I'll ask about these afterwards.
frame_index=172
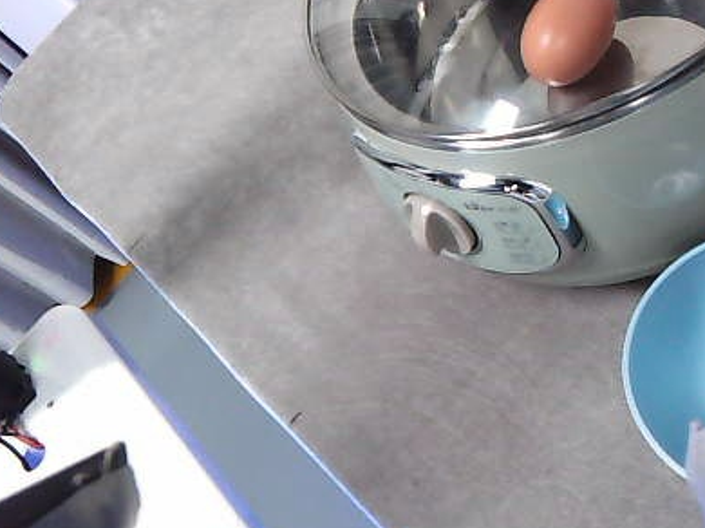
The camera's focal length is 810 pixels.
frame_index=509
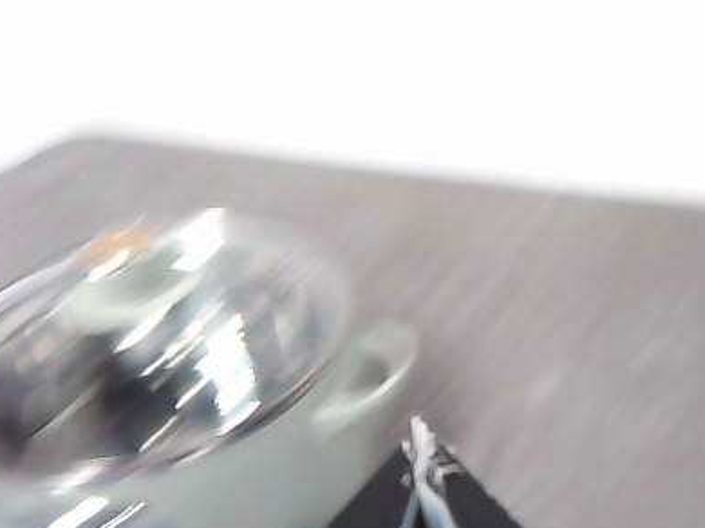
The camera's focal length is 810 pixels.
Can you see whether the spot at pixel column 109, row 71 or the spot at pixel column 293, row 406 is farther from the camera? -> the spot at pixel column 109, row 71
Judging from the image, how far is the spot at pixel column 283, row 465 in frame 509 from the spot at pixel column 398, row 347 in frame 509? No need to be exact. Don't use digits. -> four inches
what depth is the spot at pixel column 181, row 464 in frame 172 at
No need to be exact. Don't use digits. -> twenty inches
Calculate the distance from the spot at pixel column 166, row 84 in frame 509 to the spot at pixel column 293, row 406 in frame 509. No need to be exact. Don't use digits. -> thirty inches
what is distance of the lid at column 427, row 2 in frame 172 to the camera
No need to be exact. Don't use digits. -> eighteen inches
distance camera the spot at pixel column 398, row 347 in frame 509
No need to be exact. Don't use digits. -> eighteen inches
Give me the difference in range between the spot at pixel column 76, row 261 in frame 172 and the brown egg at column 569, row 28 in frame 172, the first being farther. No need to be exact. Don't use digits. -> fifty-three inches
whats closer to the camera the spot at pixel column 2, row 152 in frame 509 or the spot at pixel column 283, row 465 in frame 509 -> the spot at pixel column 283, row 465 in frame 509
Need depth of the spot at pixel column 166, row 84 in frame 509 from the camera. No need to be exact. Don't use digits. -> forty-three inches
